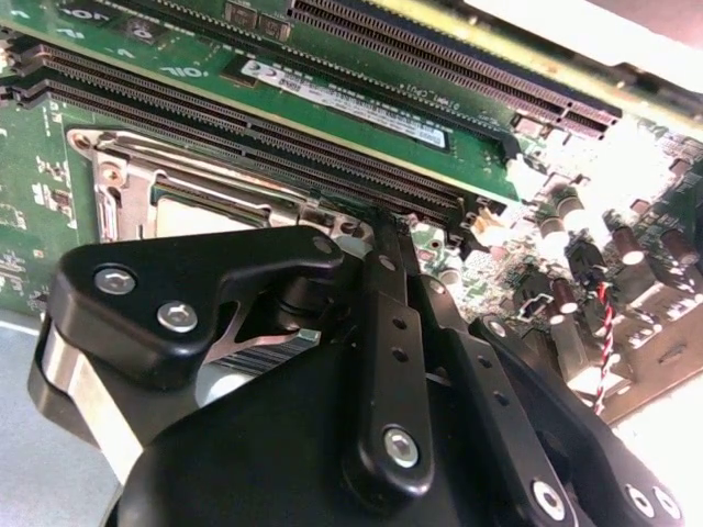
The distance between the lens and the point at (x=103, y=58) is 9.1 centimeters.
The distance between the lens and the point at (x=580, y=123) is 11.3 centimeters.
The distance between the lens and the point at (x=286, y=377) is 7.5 centimeters.
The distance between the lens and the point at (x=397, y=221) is 14.8 centimeters.
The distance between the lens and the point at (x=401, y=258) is 12.7 centimeters.
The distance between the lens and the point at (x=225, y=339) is 10.0 centimeters.
